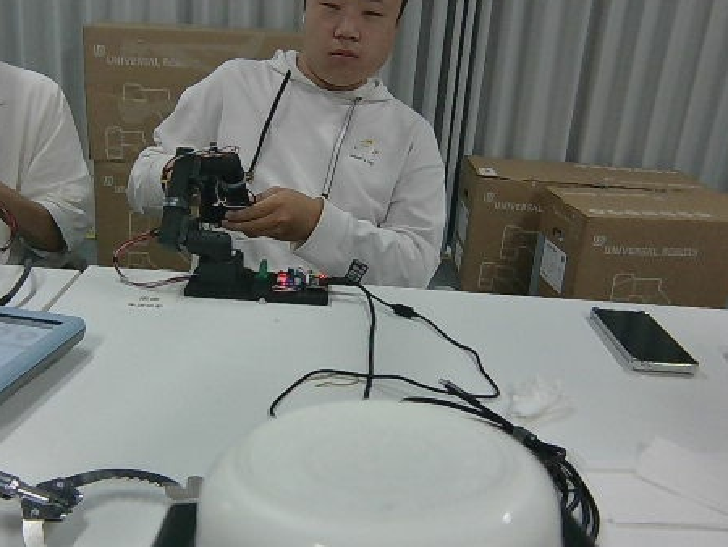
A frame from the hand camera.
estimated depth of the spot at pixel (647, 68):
3.2 m.
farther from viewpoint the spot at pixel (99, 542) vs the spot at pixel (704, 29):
The spot at pixel (704, 29).
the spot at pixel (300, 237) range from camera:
1.2 m.
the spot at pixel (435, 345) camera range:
0.9 m.
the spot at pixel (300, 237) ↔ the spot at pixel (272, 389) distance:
0.5 m.
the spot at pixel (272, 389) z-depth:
0.8 m.
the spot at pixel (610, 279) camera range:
2.6 m.
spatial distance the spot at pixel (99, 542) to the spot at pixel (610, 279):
2.3 m.
